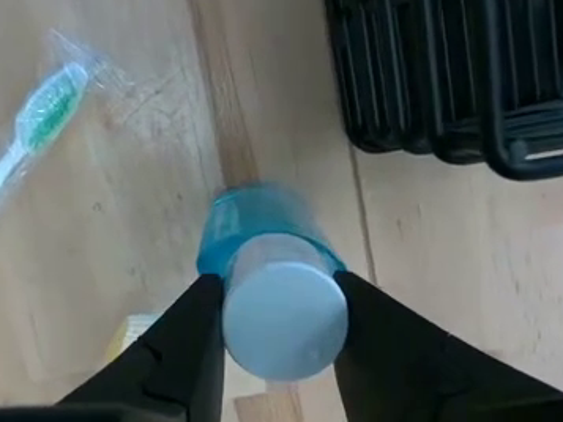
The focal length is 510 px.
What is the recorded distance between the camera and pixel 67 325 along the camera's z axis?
18.3 centimetres

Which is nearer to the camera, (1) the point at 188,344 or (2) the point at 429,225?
(1) the point at 188,344

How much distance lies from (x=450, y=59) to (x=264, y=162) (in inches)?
2.62

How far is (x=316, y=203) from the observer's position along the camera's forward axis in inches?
7.10

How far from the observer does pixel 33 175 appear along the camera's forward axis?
172 millimetres

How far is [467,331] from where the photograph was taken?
0.19 metres

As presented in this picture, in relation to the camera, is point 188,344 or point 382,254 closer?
point 188,344

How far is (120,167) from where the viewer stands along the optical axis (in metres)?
0.17

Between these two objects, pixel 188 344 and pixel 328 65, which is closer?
pixel 188 344

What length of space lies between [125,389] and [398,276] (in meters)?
0.14

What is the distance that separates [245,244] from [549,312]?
137mm

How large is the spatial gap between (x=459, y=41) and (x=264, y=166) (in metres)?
0.07

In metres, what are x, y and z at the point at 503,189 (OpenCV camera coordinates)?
(0.076, -0.007, 0.183)

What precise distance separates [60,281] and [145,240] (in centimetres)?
3.5

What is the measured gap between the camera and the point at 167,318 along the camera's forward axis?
8.1 centimetres

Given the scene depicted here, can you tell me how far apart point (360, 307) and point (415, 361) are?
0.02m

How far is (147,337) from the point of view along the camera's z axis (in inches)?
2.92

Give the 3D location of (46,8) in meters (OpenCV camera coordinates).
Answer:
(-0.077, -0.067, 0.162)

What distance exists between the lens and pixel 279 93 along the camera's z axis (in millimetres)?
173

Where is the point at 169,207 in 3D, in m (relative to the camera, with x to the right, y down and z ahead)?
(-0.039, -0.001, 0.177)

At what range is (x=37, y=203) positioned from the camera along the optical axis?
0.17m
